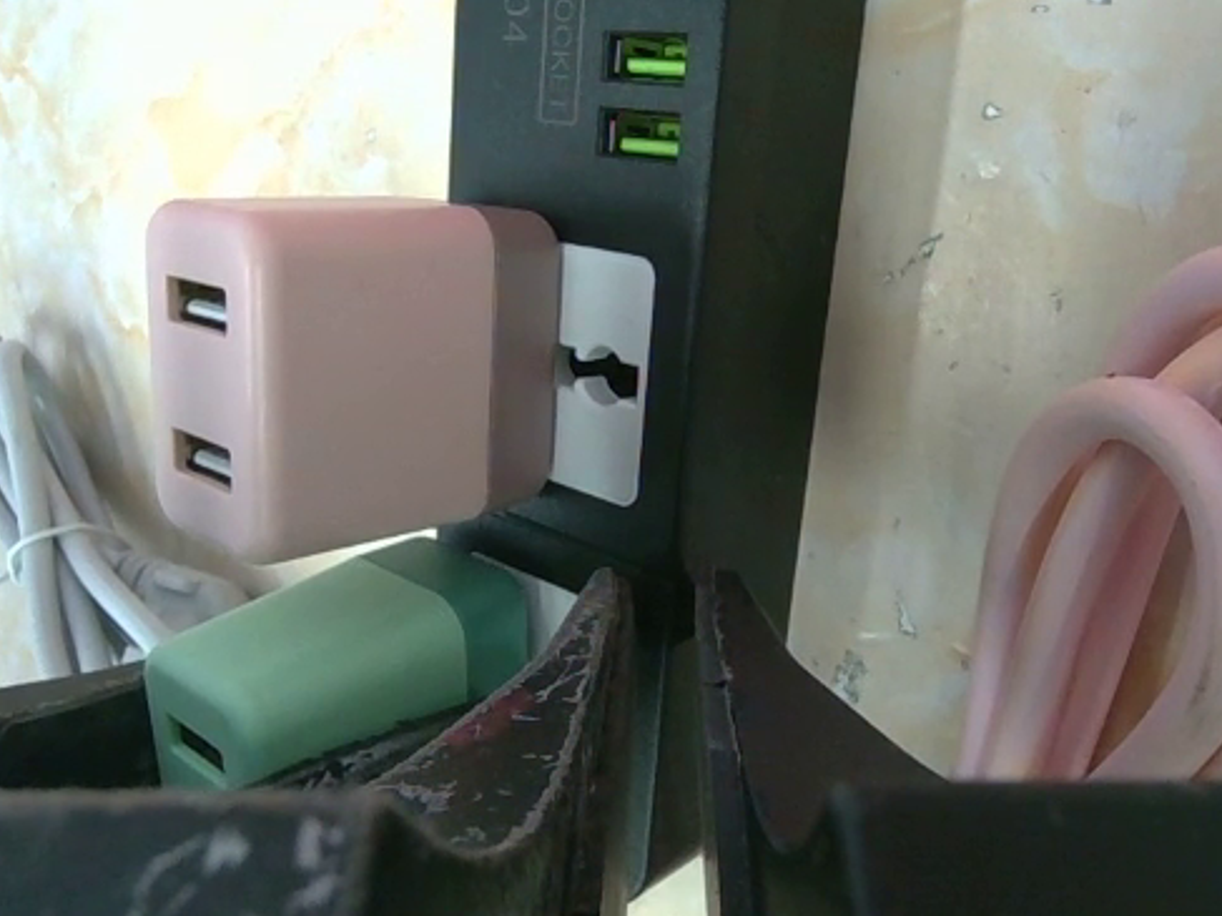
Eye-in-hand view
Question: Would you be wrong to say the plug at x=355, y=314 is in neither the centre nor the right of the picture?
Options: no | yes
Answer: no

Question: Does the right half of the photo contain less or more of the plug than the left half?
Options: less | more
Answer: less

